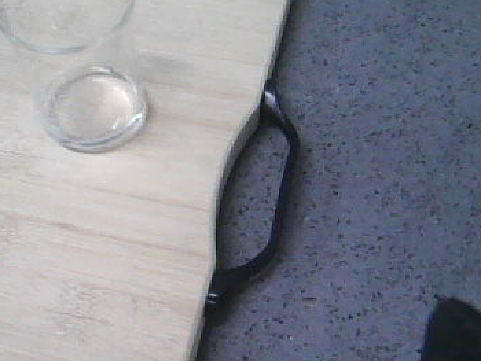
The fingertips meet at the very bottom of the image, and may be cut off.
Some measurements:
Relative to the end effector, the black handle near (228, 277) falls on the right.
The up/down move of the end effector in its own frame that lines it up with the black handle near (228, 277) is 2 in down.
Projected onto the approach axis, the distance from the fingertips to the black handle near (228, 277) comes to 4 in.
